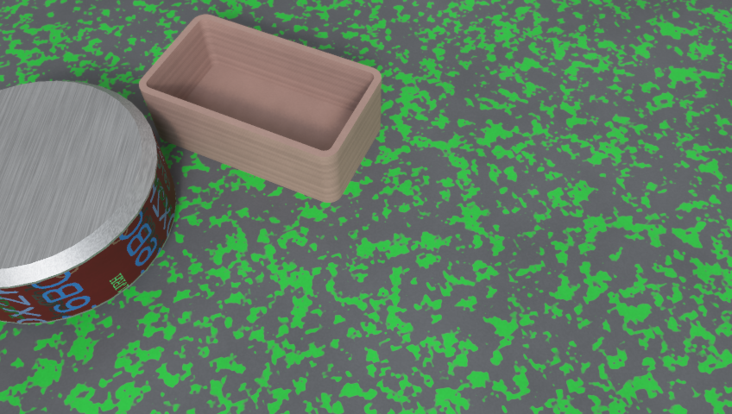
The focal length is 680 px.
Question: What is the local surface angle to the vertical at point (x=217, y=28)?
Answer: About 0°

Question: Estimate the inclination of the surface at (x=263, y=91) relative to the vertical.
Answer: About 90°

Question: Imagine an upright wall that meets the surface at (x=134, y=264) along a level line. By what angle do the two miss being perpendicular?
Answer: About 90°

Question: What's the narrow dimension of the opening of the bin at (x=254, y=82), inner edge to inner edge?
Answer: About 41 millimetres

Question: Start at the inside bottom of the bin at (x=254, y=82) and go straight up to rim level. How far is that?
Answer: About 26 millimetres

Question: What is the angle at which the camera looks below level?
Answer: About 57°

